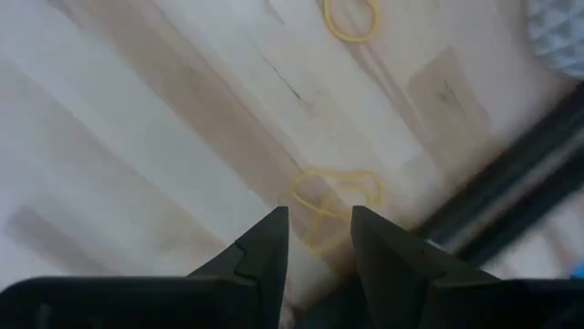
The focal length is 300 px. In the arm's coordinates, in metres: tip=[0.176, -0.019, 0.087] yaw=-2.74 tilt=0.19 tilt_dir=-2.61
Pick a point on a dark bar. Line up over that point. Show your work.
Dark bar: pixel (548, 135)
Where the gripper would land: (279, 143)
Gap right in the image ≈ 0.229 m
Gap up in the image ≈ -0.003 m
Image right, in the arm's axes = (cos(yaw), sin(yaw)) = (cos(-2.74), sin(-2.74)) = (-0.920, -0.391)
Image up, in the arm's axes = (-sin(yaw), cos(yaw)) = (0.391, -0.920)
Move = gap right * image right + gap up * image up = 0.229 * (-0.920, -0.391) + (-0.003) * (0.391, -0.920) = (-0.212, -0.087) m
Goal = tip + move = (0.176, -0.019) + (-0.212, -0.087) = (-0.036, -0.106) m
Length of the move = sqrt((-0.212)^2 + (-0.087)^2) = 0.229 m
Lined up before the move (within 0.02 m)? 0.229 >= 0.02, so no
